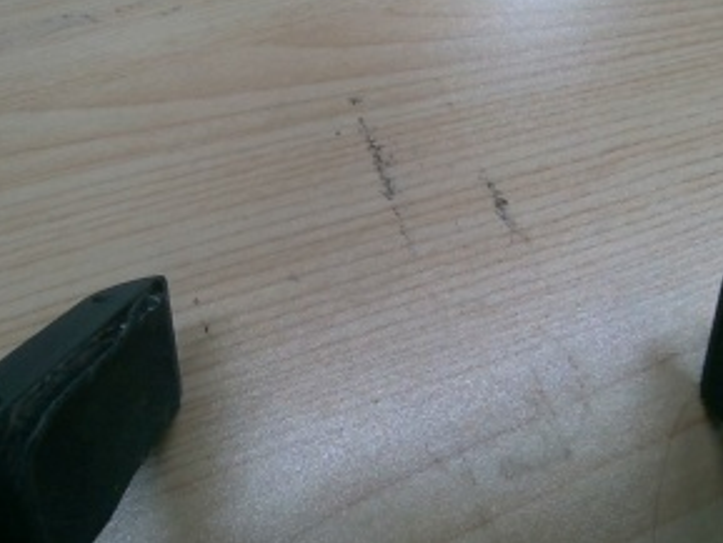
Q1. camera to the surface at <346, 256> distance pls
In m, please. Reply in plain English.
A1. The surface at <346, 256> appears at a camera distance of 0.109 m.

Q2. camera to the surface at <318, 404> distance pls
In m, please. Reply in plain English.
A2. The surface at <318, 404> appears at a camera distance of 0.097 m.

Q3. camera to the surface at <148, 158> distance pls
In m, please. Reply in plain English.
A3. The surface at <148, 158> appears at a camera distance of 0.122 m.

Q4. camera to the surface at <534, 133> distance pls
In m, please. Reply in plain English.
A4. The surface at <534, 133> appears at a camera distance of 0.120 m.

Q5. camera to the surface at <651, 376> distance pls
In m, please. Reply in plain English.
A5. The surface at <651, 376> appears at a camera distance of 0.096 m.

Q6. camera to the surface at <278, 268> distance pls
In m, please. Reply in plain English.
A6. The surface at <278, 268> appears at a camera distance of 0.109 m.

